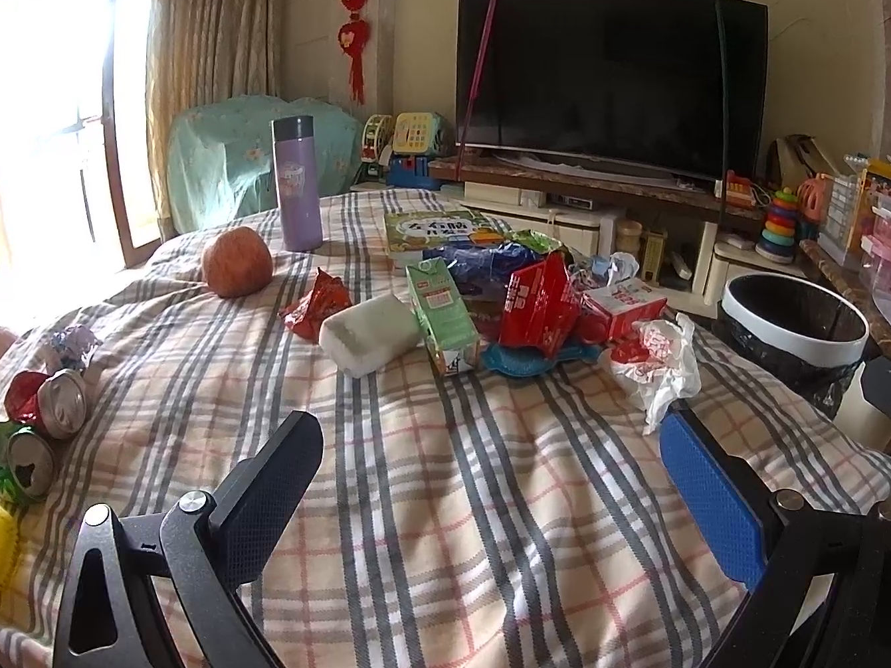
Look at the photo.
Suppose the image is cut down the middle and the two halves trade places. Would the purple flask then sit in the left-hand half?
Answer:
no
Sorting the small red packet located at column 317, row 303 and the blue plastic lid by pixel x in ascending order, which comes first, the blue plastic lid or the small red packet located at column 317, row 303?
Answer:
the small red packet
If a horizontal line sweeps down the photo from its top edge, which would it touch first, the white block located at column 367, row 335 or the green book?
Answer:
the green book
